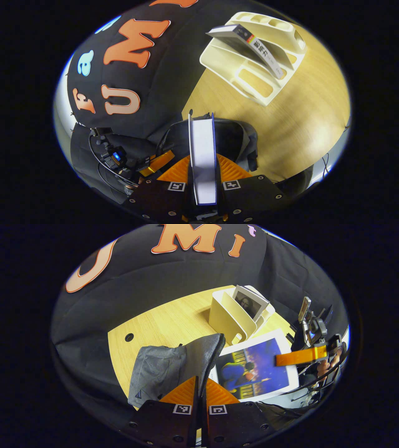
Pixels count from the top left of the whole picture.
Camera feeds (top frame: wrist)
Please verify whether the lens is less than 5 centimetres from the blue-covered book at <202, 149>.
No.
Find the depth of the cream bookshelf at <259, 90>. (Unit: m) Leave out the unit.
0.302
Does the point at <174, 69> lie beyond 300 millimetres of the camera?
Yes.
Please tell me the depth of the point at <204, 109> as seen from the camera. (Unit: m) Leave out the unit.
0.594
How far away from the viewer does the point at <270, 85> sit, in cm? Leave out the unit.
26.0
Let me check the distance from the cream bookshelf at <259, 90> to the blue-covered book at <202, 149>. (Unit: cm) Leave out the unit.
31.4
